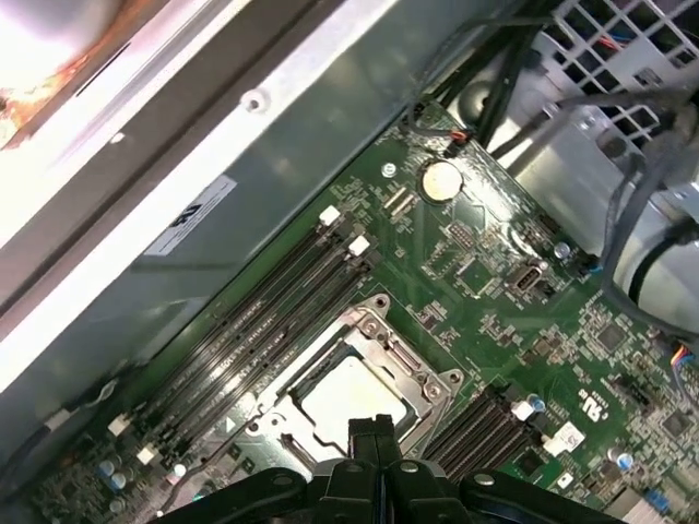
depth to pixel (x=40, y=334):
8 cm
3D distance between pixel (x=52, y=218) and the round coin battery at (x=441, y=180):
18 cm
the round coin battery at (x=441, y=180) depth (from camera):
22 cm
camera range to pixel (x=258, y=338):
23 cm
